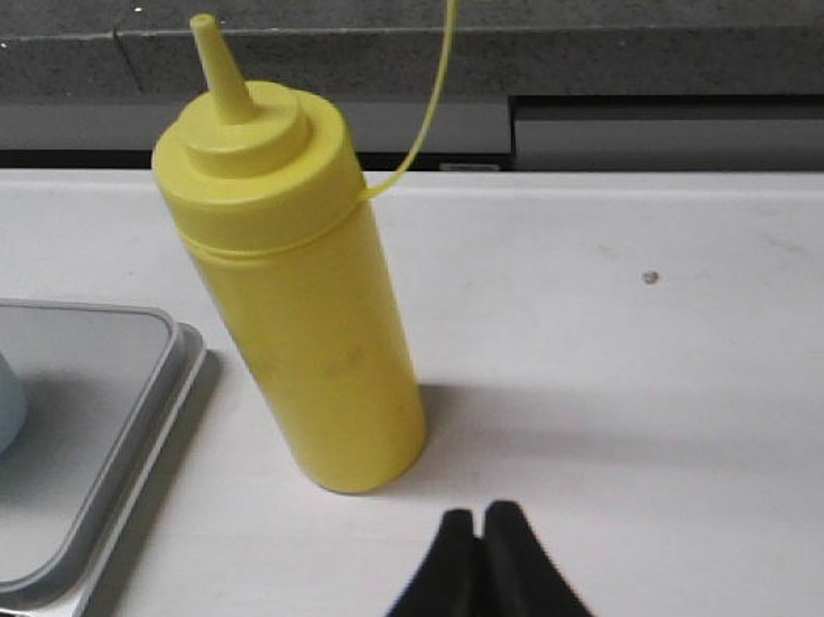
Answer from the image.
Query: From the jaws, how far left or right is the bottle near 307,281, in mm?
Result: From here, 59 millimeters to the left.
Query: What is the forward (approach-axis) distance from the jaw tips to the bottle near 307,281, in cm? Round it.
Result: About 14 centimeters along the axis.
